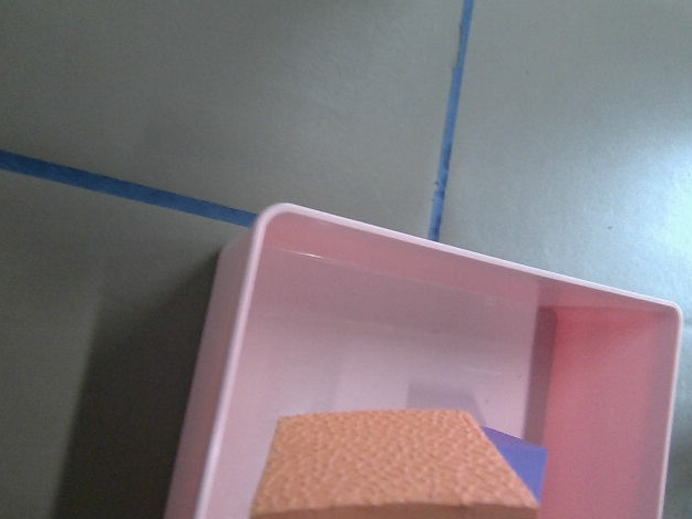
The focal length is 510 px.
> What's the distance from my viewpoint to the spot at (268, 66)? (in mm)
344 mm.
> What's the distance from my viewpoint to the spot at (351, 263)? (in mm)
361 mm.
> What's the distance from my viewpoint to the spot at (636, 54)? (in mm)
528 mm.
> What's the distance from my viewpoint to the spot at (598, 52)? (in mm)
500 mm.
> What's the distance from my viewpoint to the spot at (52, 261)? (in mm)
282 mm.
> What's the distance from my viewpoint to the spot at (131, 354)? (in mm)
298 mm.
